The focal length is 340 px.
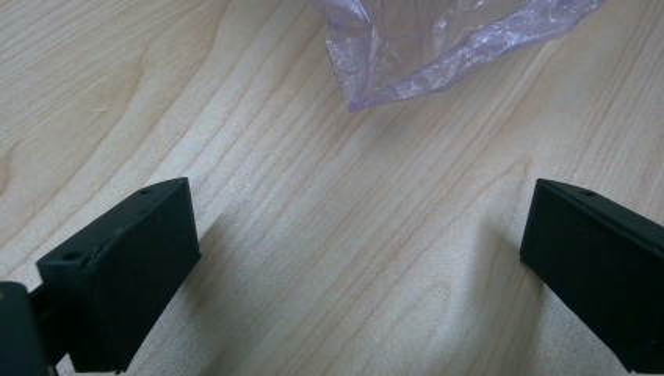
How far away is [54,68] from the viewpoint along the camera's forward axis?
0.401 ft

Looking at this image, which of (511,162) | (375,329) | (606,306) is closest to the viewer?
(606,306)

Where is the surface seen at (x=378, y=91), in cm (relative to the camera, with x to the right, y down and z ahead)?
(1.5, -3.0, 10.6)

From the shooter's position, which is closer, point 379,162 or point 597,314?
point 597,314

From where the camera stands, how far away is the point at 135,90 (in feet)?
0.39

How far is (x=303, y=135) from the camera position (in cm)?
11.1

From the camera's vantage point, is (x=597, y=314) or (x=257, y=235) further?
(x=257, y=235)

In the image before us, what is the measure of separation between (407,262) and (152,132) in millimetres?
91

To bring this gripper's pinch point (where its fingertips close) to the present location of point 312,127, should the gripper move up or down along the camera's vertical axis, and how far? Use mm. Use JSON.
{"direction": "up", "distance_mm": 26}

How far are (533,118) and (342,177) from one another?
0.228 feet

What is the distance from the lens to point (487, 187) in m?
0.10

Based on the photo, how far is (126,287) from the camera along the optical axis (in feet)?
0.20

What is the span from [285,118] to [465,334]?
0.273 feet

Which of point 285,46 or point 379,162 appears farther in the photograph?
point 285,46

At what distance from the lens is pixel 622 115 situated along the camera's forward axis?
0.12 m

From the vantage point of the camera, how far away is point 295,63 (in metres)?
0.12

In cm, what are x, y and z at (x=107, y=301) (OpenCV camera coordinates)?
(-3.7, 1.9, 5.6)

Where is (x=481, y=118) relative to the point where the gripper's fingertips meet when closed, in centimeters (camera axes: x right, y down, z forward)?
(4.0, -3.0, 0.2)

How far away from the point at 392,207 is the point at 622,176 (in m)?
0.07

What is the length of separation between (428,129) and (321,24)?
60 mm

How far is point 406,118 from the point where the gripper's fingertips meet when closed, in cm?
3.3

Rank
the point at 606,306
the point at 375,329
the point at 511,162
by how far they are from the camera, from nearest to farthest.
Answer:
1. the point at 606,306
2. the point at 375,329
3. the point at 511,162

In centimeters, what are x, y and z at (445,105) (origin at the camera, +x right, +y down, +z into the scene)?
(4.0, -2.8, 11.6)

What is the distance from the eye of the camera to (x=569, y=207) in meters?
0.07

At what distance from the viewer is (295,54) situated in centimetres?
12.6

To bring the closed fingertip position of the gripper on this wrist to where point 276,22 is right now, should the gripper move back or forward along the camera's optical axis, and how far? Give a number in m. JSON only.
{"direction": "forward", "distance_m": 0.020}
